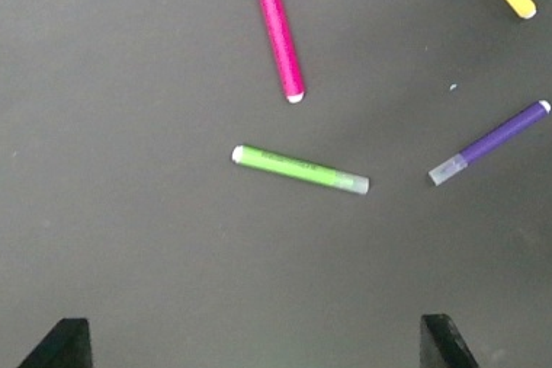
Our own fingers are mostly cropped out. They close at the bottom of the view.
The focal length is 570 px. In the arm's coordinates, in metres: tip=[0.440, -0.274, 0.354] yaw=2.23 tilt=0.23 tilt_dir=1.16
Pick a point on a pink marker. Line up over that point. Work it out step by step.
Pink marker: pixel (275, 16)
Going straight down, the gripper lands at: (237, 97)
Gap right in the image: about 0.037 m
Gap up in the image: about 0.072 m
Image right, in the arm's axes = (cos(yaw), sin(yaw)) = (cos(2.23), sin(2.23)) = (-0.612, 0.790)
Image up, in the arm's axes = (-sin(yaw), cos(yaw)) = (-0.790, -0.612)
Move = gap right * image right + gap up * image up = 0.037 * (-0.612, 0.790) + 0.072 * (-0.790, -0.612) = (-0.080, -0.015) m
Target = tip + move = (0.440, -0.274) + (-0.080, -0.015) = (0.360, -0.289) m
Distance to move = sqrt((-0.080)^2 + (-0.015)^2) = 0.081 m
Lined up before the move (within 0.02 m)? 0.081 >= 0.02, so no
